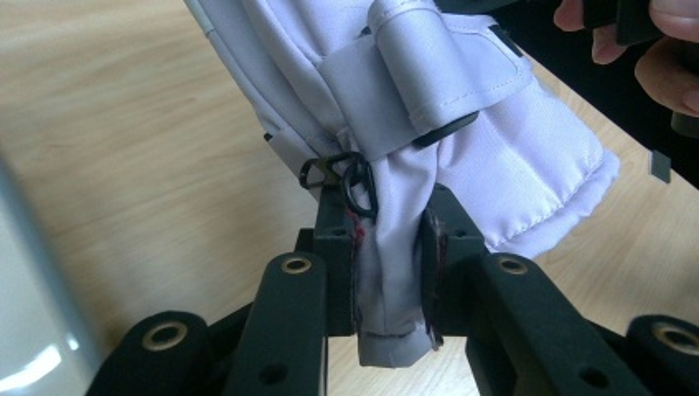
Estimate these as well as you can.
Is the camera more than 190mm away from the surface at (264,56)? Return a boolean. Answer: False
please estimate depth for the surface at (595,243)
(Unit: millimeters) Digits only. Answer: 314
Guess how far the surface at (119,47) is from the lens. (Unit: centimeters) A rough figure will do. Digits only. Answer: 30
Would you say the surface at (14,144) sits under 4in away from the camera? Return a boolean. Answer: False
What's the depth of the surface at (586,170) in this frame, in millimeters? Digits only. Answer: 128
